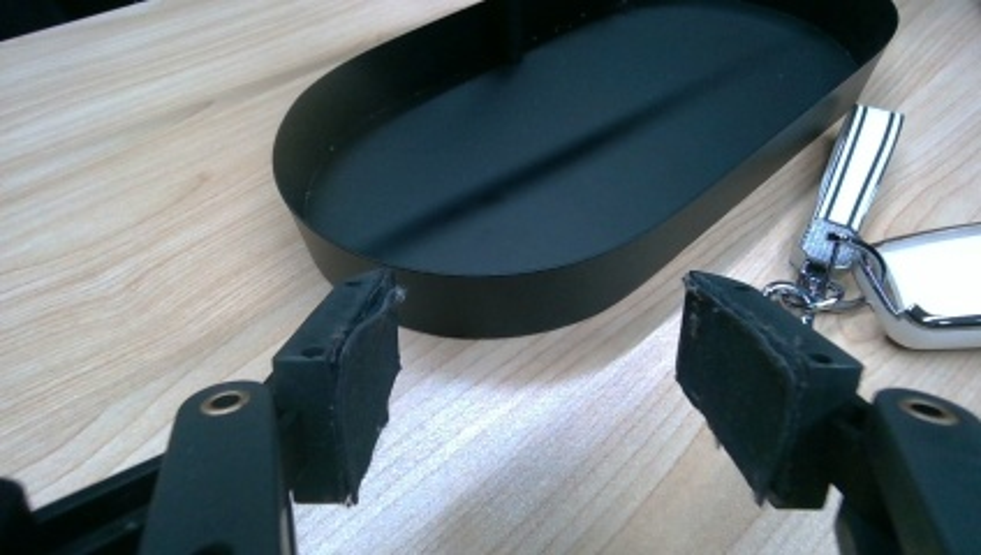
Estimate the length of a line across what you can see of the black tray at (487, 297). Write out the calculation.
True size: about 18.5 cm
Opposite edges: (274, 169), (778, 169)
Size in pixels = 778 - 274 = 504 px
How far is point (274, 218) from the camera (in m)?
0.198
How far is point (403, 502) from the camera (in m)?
0.127
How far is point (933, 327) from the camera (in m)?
0.137
